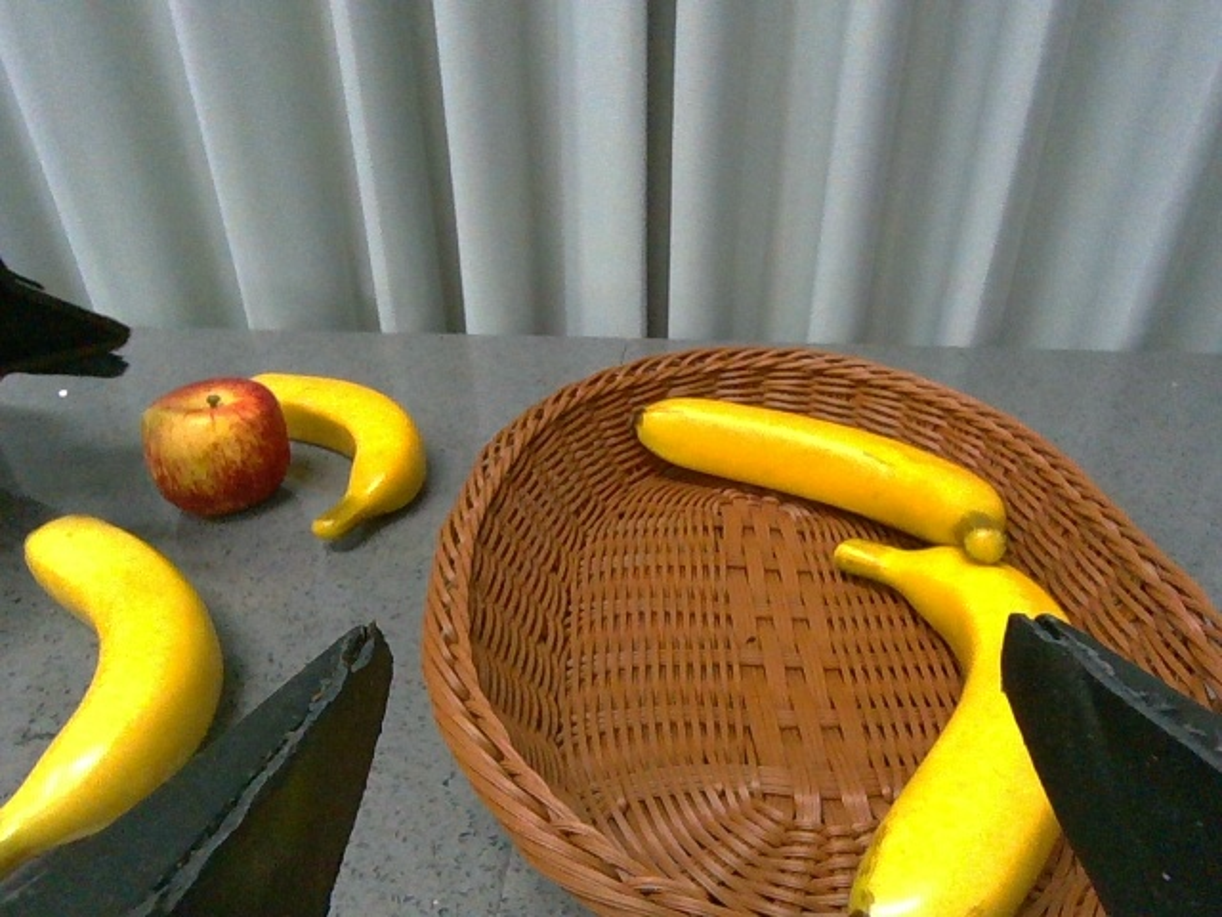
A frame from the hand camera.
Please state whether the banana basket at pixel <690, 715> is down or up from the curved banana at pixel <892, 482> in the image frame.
down
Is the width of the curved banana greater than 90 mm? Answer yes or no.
no
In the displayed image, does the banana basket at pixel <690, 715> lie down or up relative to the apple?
down
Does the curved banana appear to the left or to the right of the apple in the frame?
right
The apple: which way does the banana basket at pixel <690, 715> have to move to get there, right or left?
left
